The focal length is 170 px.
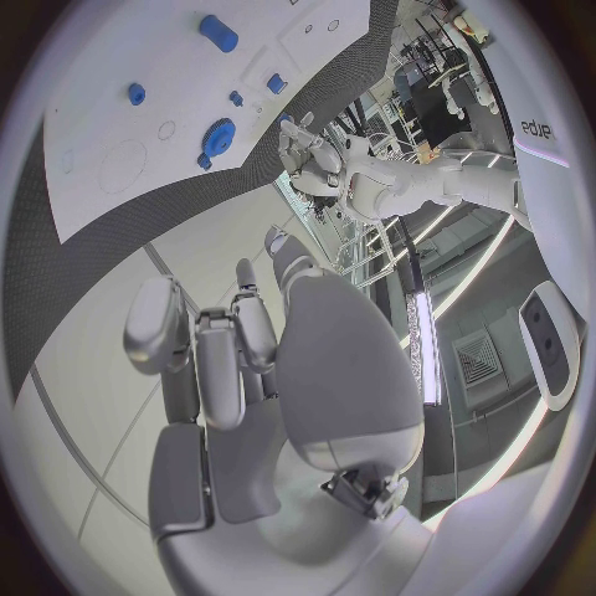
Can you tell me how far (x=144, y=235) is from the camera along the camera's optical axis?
9.82 inches

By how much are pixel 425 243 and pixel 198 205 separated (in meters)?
3.459

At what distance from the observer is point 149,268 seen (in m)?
0.765

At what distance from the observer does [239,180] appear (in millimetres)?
454

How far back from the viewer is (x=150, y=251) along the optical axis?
76.8 centimetres

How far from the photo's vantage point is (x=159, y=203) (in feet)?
0.739

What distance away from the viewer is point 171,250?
87.2 cm

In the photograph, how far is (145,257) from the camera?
74.3 centimetres

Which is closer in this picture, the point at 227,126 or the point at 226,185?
the point at 227,126

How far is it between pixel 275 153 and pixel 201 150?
0.325 m

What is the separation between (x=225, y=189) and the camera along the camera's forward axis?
42.9 cm

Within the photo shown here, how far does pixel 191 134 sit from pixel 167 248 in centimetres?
92.9

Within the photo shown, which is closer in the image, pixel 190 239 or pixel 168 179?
pixel 168 179

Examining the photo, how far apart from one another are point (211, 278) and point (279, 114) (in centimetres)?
96.1

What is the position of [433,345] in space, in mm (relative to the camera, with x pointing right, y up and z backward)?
(519, -143, -469)

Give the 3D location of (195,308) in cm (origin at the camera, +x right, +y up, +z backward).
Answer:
(-61.6, -5.9, -95.9)

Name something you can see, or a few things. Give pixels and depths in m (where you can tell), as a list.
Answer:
- board [149, 101]
- round knob [219, 135]: 0.202 m

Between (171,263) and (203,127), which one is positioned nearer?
(203,127)
